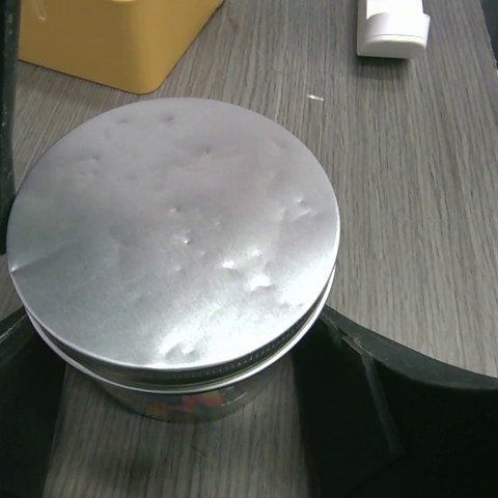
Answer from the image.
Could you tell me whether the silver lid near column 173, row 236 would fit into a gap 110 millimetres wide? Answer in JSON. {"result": true}
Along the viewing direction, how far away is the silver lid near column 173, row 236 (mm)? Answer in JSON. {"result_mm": 94}
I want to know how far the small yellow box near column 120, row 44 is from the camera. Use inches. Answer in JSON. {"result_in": 7.7}
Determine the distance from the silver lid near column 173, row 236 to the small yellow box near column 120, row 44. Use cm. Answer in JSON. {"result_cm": 14.3}
